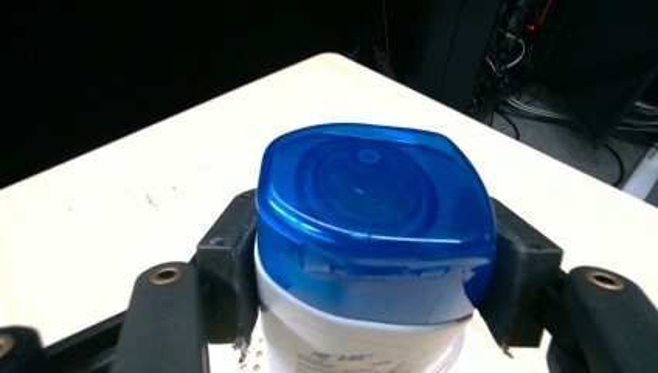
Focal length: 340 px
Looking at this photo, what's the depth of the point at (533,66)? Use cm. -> 150.4
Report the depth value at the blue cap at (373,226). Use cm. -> 6.4
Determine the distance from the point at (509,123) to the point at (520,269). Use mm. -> 1632
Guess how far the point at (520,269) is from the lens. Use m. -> 0.070
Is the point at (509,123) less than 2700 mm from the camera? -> yep
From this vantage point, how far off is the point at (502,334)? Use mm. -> 76
